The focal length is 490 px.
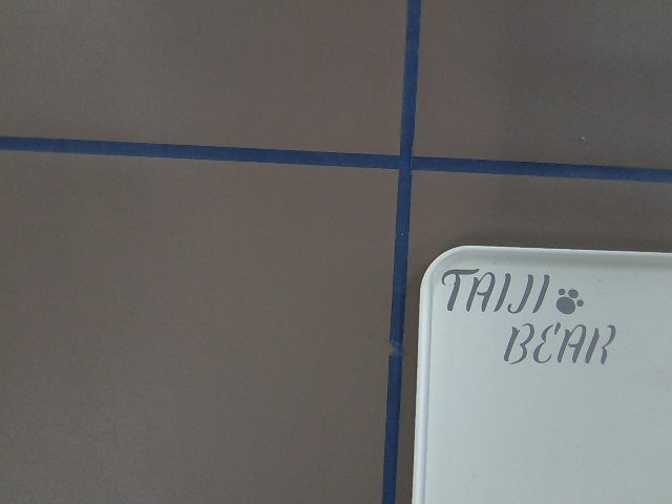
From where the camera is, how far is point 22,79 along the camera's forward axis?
351 mm

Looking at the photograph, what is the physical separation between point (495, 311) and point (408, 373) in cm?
7.8

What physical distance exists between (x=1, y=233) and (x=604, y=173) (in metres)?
0.442

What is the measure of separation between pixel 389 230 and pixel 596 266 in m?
0.154

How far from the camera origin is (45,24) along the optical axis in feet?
1.149

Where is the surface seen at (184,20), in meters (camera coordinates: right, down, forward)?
(-0.109, -0.168, 0.351)

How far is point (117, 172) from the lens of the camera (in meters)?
0.354

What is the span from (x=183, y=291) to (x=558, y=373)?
281 mm

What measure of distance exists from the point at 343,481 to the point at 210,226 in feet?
0.696

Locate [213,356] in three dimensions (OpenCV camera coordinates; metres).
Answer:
(-0.090, 0.075, 0.358)

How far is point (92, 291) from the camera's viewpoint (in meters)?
0.356

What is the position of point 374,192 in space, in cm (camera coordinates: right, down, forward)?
(2.7, -4.5, 35.5)

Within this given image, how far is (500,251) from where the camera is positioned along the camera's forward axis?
1.150 feet

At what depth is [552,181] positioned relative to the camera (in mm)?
356

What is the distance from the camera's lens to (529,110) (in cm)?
35.4

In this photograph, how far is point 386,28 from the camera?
35.2 centimetres

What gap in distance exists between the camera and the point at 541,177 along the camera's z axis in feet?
1.167

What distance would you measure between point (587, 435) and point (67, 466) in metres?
0.385
